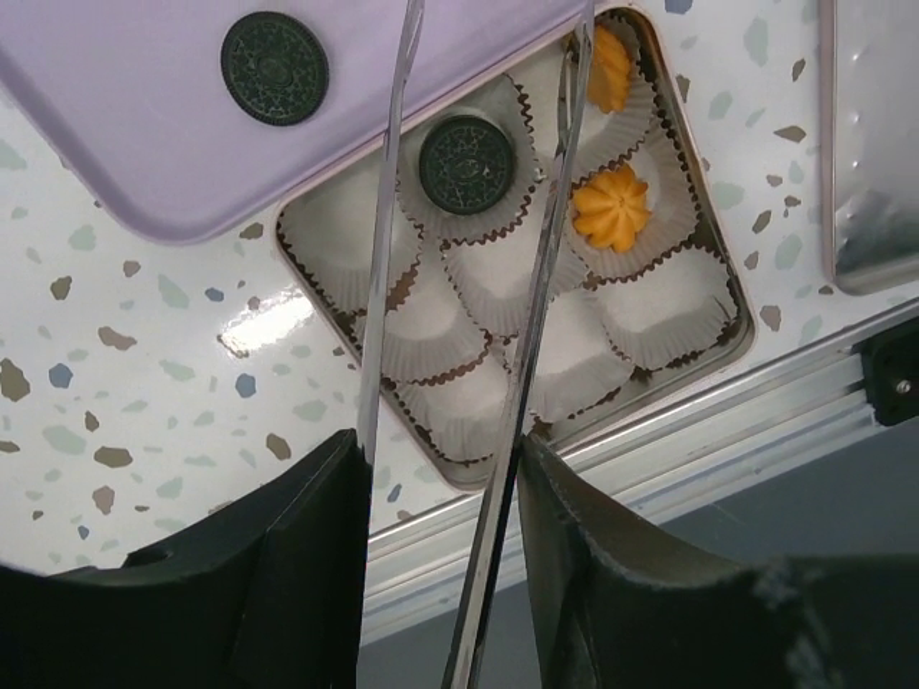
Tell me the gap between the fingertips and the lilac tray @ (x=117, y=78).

23.5 centimetres

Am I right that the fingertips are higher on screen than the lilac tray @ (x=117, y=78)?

no

